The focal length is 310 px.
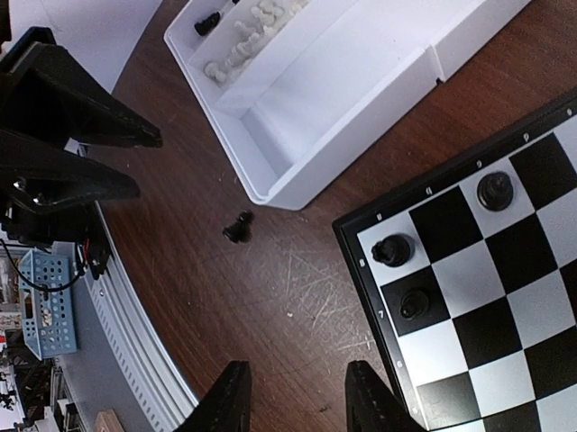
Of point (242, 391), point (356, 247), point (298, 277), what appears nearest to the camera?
point (242, 391)

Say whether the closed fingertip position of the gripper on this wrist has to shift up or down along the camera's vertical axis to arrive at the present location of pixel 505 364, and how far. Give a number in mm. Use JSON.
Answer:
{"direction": "down", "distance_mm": 24}

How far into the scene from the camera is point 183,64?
258mm

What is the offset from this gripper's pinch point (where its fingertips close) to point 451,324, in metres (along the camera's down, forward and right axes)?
(0.004, 0.047, 0.081)

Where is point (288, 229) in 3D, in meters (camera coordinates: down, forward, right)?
(0.012, 0.221, -0.003)

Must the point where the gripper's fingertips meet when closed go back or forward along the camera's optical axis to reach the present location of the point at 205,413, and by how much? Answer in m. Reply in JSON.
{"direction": "back", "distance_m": 0.031}

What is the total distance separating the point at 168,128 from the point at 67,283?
40.1 cm

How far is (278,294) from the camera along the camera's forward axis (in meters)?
0.220

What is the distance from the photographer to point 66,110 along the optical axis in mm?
118

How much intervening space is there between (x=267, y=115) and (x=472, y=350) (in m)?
0.219

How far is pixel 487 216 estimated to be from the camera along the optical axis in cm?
13.5

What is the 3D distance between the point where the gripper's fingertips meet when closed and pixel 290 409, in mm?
148

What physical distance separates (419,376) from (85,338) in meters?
0.551

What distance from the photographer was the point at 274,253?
0.742 ft

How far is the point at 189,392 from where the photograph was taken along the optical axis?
0.268m

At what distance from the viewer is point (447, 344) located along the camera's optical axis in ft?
0.453

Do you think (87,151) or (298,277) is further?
(87,151)

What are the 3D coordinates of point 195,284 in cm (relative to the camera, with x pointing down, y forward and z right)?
(6.7, 27.4, -9.2)

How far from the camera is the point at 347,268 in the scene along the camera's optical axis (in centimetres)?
19.3

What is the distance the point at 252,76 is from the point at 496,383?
26.4 cm

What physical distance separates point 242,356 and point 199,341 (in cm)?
5.5

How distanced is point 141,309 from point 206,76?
0.272 meters

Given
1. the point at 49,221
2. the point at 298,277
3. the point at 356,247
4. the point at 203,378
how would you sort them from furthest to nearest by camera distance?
the point at 49,221 → the point at 203,378 → the point at 298,277 → the point at 356,247

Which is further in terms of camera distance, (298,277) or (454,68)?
(298,277)

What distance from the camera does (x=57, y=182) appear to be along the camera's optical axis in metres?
0.129

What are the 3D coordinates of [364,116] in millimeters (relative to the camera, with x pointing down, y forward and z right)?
(-53, 159, 39)
